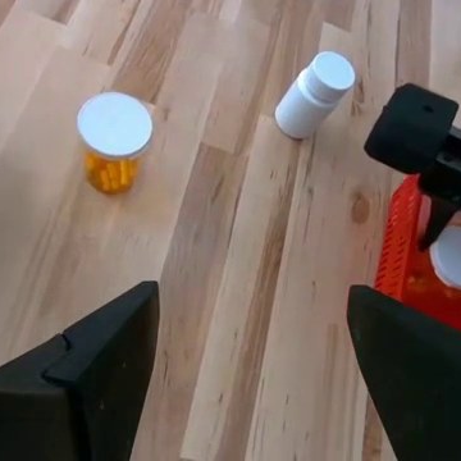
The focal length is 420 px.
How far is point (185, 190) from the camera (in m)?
0.326
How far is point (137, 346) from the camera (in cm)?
8.6
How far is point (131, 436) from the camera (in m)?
0.085
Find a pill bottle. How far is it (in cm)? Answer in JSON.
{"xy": [114, 126], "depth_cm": 25.3}
